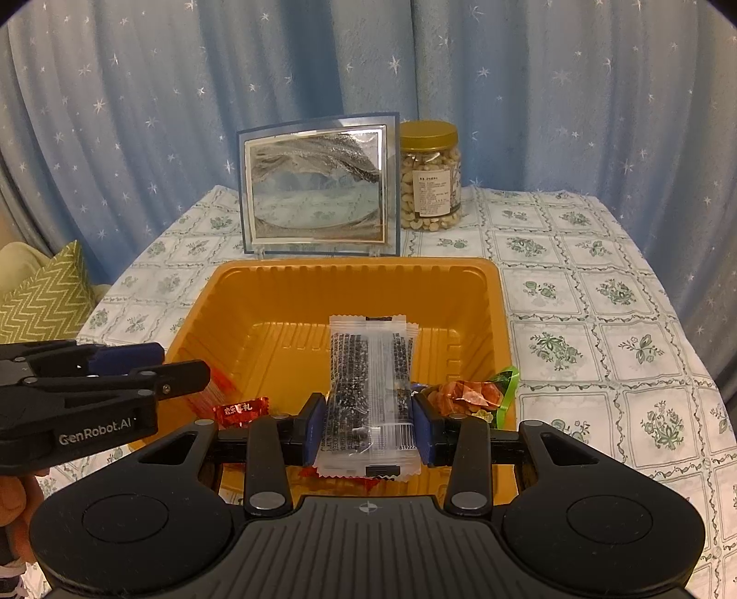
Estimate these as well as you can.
Point (550, 202) and point (319, 319): distance?
a: 16.8 inches b: 65.3 inches c: 41.5 inches d: 26.4 inches
Answer:
a
Point (547, 78) and point (235, 270): distance?
a: 22.1 inches b: 77.0 inches c: 41.2 inches d: 11.8 inches
Answer:
a
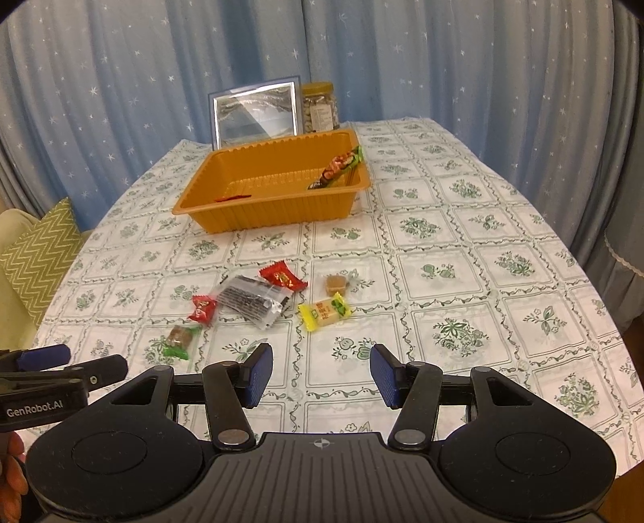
Point (265, 64) and point (454, 124): distance?
a: 4.6 inches b: 24.3 inches c: 13.9 inches d: 8.0 inches
Answer:
b
Point (470, 319) and point (302, 402): distance?
a: 29.4 inches b: 3.4 inches c: 14.3 inches d: 6.9 inches
Answer:
d
